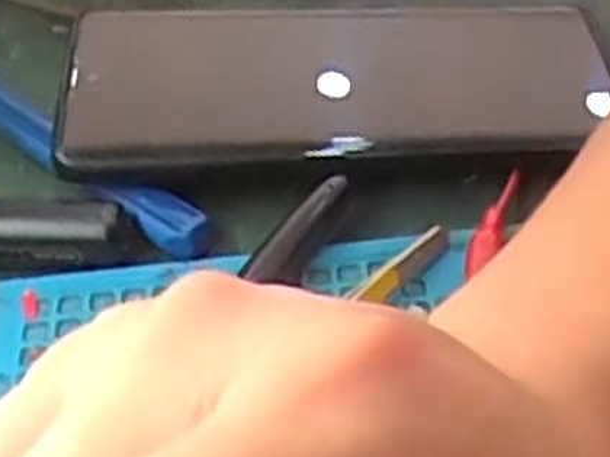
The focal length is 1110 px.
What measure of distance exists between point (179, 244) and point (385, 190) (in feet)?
0.197

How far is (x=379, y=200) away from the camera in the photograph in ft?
1.042

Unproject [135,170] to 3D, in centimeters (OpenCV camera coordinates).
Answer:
(-4.5, -1.6, 30.6)

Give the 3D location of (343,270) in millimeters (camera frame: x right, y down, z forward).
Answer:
(10, 11, 294)

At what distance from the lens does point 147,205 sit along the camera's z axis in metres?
0.307

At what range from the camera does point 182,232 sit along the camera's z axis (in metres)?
0.298

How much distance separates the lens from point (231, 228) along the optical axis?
313 mm

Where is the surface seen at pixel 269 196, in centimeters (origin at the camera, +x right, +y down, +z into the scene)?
(-1.0, -0.9, 31.4)

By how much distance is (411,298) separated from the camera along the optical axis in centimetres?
28.5

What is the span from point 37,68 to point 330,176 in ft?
0.415

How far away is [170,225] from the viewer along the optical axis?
30.2cm

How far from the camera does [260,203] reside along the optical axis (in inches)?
12.39

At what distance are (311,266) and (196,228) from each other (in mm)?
32

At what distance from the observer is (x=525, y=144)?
306mm

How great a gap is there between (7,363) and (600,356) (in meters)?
0.159

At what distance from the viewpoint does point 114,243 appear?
0.296 metres
